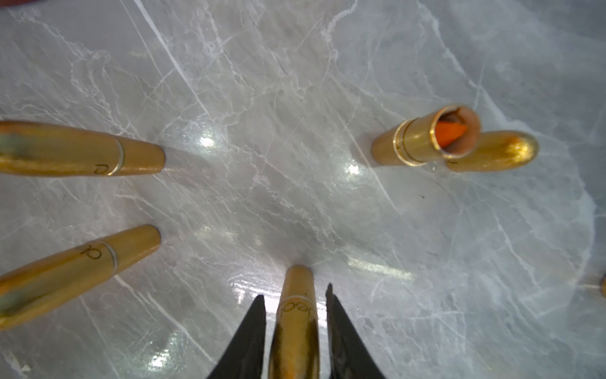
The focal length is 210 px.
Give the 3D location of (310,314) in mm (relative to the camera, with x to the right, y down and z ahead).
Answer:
(6, 50, 87)

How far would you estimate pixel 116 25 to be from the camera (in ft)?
0.428

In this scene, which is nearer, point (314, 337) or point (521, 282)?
point (314, 337)

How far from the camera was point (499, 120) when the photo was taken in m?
0.123

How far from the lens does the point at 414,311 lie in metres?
0.132

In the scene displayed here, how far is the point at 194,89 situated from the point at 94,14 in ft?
0.249

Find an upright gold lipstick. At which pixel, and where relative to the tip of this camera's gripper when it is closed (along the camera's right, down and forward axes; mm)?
(296,315), offset (-1, -2, -10)

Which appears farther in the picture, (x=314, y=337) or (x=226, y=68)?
(x=226, y=68)

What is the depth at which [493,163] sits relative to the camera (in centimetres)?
9.9

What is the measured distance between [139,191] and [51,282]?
2.57 inches

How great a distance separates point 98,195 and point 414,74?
209 mm

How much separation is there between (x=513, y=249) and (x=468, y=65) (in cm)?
10.5

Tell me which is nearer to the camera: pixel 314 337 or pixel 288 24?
pixel 314 337

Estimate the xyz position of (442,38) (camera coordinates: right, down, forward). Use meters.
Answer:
(0.084, -0.079, 0.122)

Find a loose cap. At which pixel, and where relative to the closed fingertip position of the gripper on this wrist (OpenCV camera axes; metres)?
(491,151), offset (0.090, -0.065, 0.003)

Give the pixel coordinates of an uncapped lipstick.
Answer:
(426,141)

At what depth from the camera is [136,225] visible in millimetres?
137

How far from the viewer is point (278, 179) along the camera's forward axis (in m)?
0.131

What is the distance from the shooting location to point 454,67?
123mm

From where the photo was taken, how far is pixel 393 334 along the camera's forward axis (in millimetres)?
133
